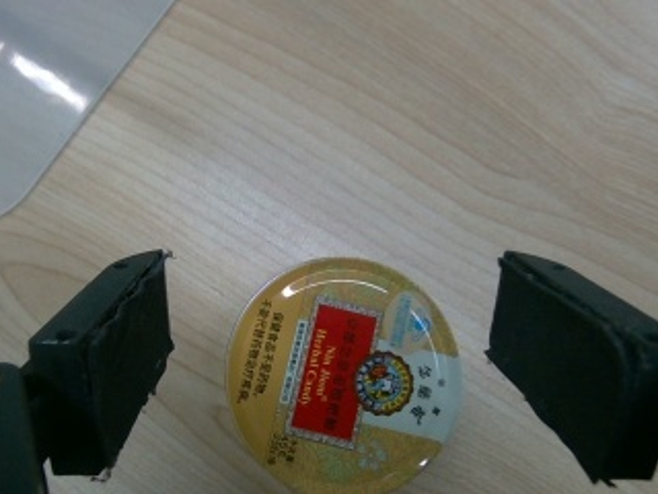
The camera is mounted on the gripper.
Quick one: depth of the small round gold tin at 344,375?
5 in.
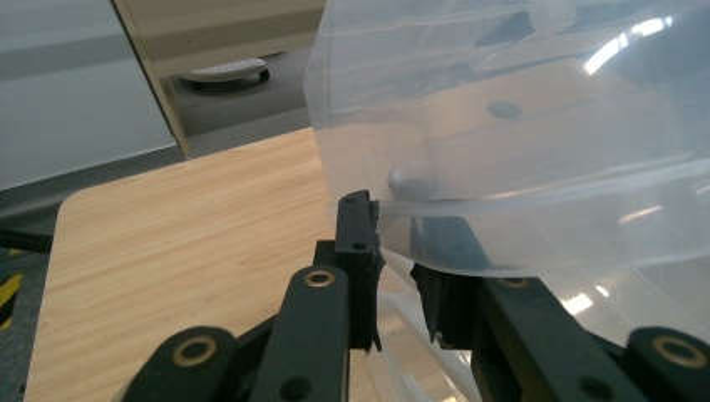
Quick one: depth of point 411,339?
11 in.
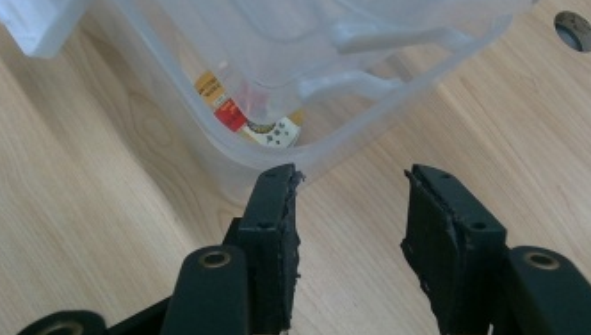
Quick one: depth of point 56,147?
9 in.
